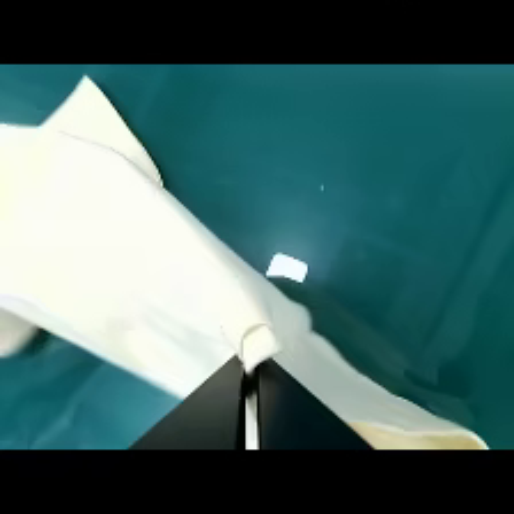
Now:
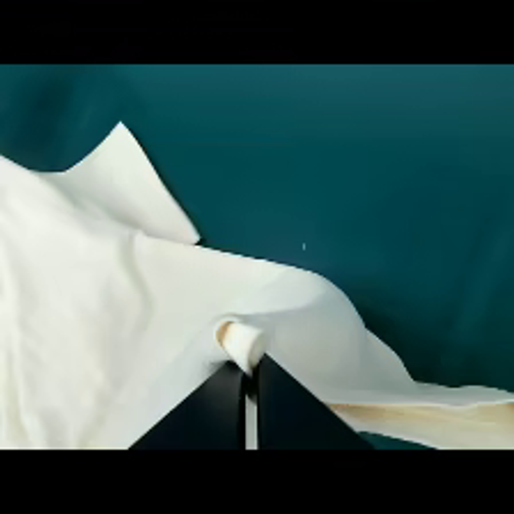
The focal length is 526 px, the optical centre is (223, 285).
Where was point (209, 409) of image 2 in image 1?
on the gripper
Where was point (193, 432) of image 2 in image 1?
on the gripper
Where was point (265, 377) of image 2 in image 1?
on the gripper
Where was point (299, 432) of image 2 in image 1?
on the gripper
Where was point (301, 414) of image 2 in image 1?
on the gripper
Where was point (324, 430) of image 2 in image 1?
on the gripper
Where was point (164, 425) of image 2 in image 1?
on the gripper
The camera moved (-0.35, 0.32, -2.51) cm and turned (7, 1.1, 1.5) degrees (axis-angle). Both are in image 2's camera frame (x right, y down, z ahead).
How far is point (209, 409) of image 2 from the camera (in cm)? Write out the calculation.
Same point in image 1: it moves with the camera, so can't triangulate
Estimated depth: about 12.2 cm
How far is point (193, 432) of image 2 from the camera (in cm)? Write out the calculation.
Same point in image 1: it moves with the camera, so can't triangulate
Estimated depth: about 11.0 cm
